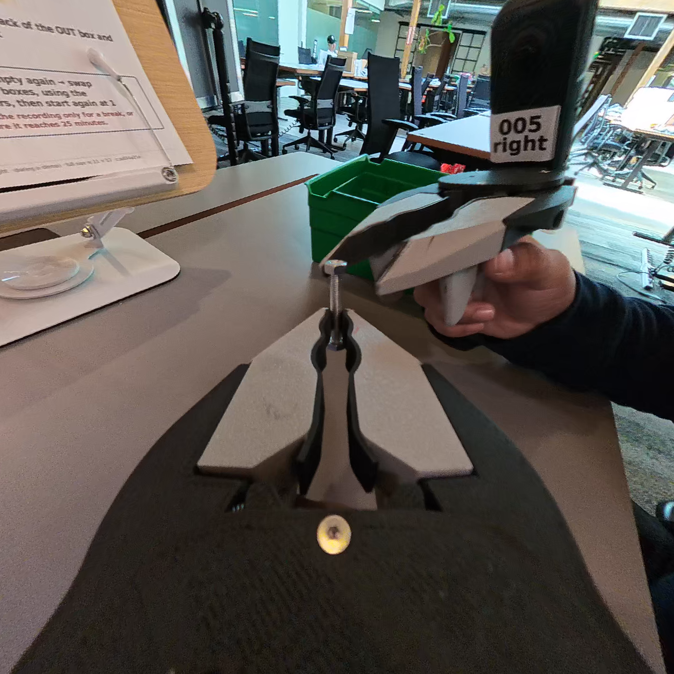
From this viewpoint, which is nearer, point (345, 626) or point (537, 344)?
point (345, 626)

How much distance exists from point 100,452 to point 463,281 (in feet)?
0.832

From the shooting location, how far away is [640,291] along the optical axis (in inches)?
82.81

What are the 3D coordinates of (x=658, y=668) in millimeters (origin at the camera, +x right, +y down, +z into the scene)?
(168, 173, 148)

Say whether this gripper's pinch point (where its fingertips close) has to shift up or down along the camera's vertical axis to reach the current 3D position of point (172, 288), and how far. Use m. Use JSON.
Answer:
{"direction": "up", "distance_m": 0.042}

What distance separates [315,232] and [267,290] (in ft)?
0.328

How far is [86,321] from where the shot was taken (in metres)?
0.273

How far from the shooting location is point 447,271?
121 mm

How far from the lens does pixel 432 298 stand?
0.687 ft

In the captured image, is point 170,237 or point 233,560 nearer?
point 233,560

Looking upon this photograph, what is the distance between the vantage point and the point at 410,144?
2.422 meters

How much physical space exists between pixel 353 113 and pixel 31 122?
514.2cm

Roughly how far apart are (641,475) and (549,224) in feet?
4.885

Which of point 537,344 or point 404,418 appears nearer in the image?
point 404,418

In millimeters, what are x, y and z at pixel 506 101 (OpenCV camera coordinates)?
(101, -141, 169)

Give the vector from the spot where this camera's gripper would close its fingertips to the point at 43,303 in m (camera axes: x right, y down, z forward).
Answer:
(-0.287, -0.018, 0.125)

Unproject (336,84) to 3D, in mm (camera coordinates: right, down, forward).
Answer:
(-6, -3009, 3365)

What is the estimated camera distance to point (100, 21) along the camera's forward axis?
22.3 cm

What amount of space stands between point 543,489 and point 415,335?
26.0 centimetres

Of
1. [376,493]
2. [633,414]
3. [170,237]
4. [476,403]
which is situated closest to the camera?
[376,493]

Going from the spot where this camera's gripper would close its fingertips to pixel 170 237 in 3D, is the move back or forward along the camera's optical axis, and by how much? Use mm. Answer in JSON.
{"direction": "forward", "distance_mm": 251}

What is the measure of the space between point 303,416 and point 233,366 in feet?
0.650

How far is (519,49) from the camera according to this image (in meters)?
0.149

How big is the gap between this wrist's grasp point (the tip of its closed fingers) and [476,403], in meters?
0.181

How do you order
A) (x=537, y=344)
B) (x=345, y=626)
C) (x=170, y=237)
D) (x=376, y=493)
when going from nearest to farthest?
(x=345, y=626)
(x=376, y=493)
(x=537, y=344)
(x=170, y=237)

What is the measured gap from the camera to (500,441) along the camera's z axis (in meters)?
0.070

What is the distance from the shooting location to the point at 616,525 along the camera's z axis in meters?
0.197
